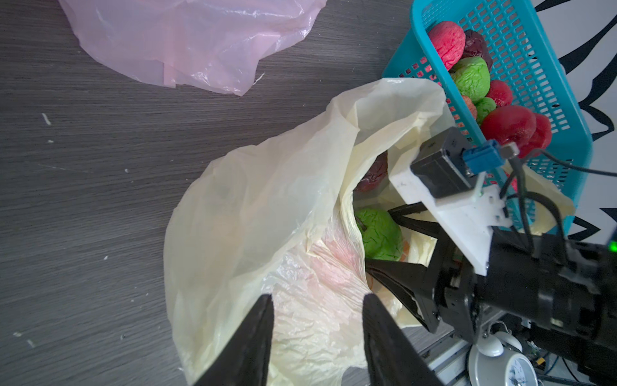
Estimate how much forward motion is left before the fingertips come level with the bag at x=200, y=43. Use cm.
Still 15.4 centimeters.

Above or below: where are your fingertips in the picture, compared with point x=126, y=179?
The fingertips appear below point x=126, y=179 in the picture.

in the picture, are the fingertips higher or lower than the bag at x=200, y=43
In the picture, the fingertips appear lower than the bag at x=200, y=43.

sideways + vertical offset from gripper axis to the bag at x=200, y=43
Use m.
Go 0.096 meters left and 0.107 meters up.

